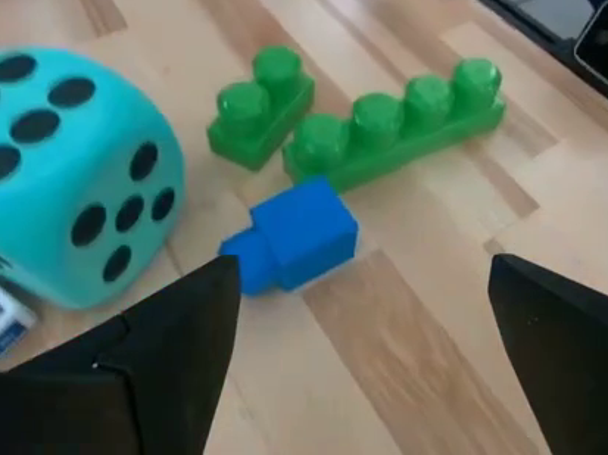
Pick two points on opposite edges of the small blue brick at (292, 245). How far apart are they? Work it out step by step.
Actual span ≈ 4.2 cm
Edge pixels: (266, 199), (312, 280)
Span in the image = √((312 - 266)² + (280 - 199)²) = 93 px
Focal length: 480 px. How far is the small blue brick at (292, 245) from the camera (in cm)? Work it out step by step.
Depth = focal length × actual span / span in the image = 480 × 4.2 / 93 = 21.7 cm
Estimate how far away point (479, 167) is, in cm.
26.6
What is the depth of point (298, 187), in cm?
21.6
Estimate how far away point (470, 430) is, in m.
0.191
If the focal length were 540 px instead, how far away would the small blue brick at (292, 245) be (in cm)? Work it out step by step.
Depth = focal length × actual span / span in the image = 540 × 4.2 / 93 = 24.4 cm
